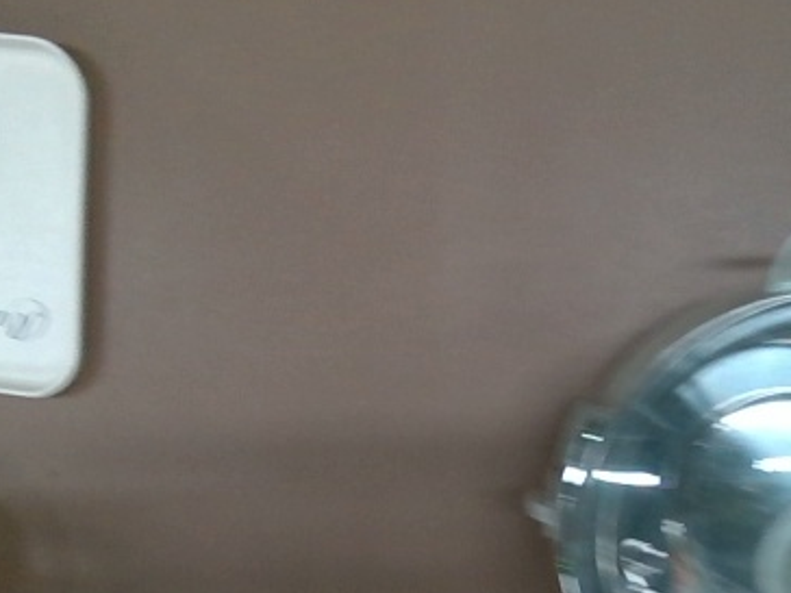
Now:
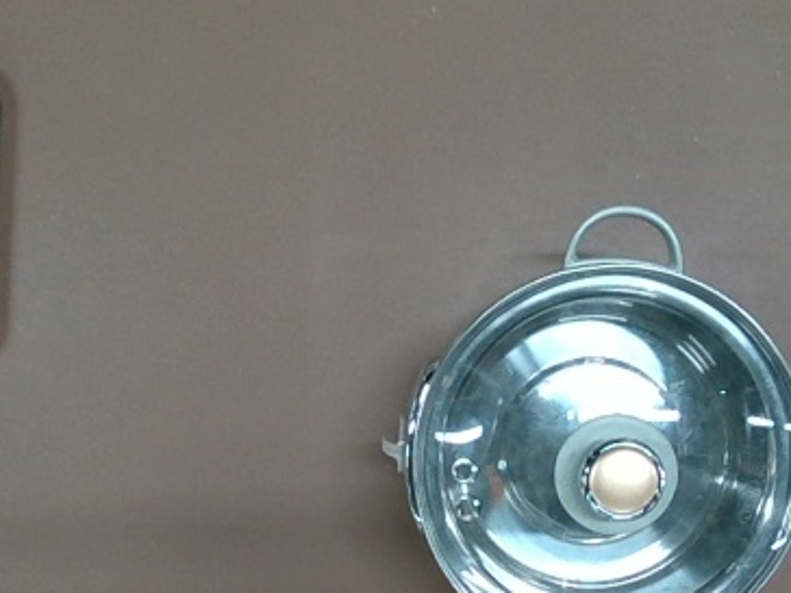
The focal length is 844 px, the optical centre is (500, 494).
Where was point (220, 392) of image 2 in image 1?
[336, 427]
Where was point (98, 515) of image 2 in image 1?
[202, 565]
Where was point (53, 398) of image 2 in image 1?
[151, 433]
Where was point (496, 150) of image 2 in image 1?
[670, 130]
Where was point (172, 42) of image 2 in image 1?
[280, 12]
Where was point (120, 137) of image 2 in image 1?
[221, 130]
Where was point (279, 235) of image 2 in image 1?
[404, 242]
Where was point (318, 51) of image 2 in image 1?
[452, 13]
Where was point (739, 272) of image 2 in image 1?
out of view
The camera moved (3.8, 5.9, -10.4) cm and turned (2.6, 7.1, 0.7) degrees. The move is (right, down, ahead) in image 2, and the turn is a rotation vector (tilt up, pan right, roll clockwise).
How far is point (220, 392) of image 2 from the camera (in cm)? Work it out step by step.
Same point in image 1: (336, 427)
Lens distortion: small
With the camera's turn undone = (336, 427) rotated by (-2.6, -7.1, -0.7) degrees = (224, 467)
Shift in y = 467 - 392 = 75 px
Pixels from centre = 467 - 494 = -27 px
Depth = (focal length * move down - pixels from centre * move ahead) / shift = (844 * 5.9 - (-27) * (-10.4)) / 75 = (4979.6 - 280.8) / 75 = 4698.8 / 75 = 62.7 cm
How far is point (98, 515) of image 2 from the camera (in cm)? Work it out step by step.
Same point in image 1: (202, 565)
Lens distortion: small
With the camera's turn undone = (202, 565) rotated by (-2.6, -7.1, -0.7) degrees = (78, 613)
Shift in y = 613 - 515 = 98 px
Pixels from centre = 613 - 494 = 119 px
Depth = (focal length * move down - pixels from centre * move ahead) / shift = (844 * 5.9 - 119 * (-10.4)) / 98 = (4979.6 - (-1237.6)) / 98 = 6217.2 / 98 = 63.4 cm
